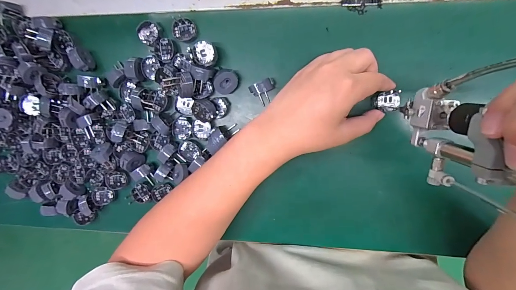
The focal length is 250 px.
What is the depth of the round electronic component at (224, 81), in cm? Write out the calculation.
Endpoints: (212, 81), (239, 81)
Actual size ≈ 3.1 cm
Size in the image = 239 - 212 = 27 px
Depth = focal length · actual size / size in the image = 250 · 3.1 / 27 = 28.7 cm
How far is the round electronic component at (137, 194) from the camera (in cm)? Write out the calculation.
Endpoints: (125, 197), (151, 197)
Actual size ≈ 3.5 cm
Size in the image = 151 - 125 = 26 px
Depth = focal length · actual size / size in the image = 250 · 3.5 / 26 = 33.7 cm
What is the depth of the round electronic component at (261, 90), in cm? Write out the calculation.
Endpoints: (250, 92), (273, 79)
Actual size ≈ 3.2 cm
Size in the image = √((273 - 250)² + (92 - 79)²) = 26 px
Depth = focal length · actual size / size in the image = 250 · 3.2 / 26 = 30.8 cm
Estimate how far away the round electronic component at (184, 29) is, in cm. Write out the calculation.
Endpoints: (171, 29), (197, 29)
Actual size ≈ 3.0 cm
Size in the image = 197 - 171 = 26 px
Depth = focal length · actual size / size in the image = 250 · 3.0 / 26 = 28.8 cm
